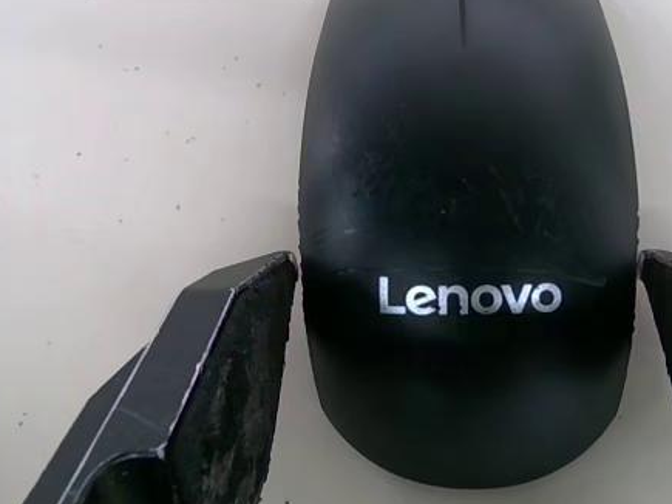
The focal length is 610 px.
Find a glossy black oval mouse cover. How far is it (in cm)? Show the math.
Pixel: (470, 172)
Opposite edges: (300, 210), (635, 210)
Apparent size = 635 - 300 = 335 px
Real size ~ 5.5 cm
Distance from the camera = focal length * real size / apparent size = 610 * 5.5 / 335 = 10.0 cm
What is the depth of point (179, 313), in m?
0.070
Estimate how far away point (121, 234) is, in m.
0.114
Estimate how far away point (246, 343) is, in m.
0.076
